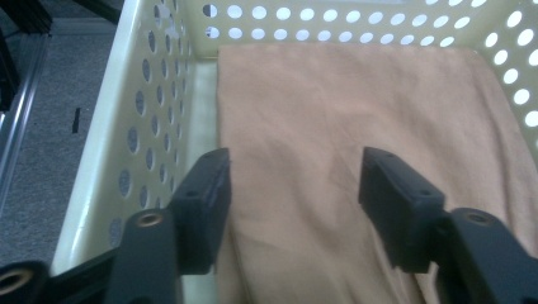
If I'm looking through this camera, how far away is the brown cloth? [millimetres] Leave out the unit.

164

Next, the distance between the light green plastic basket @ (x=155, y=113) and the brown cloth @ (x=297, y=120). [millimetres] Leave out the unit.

82

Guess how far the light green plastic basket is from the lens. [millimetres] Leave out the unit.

111

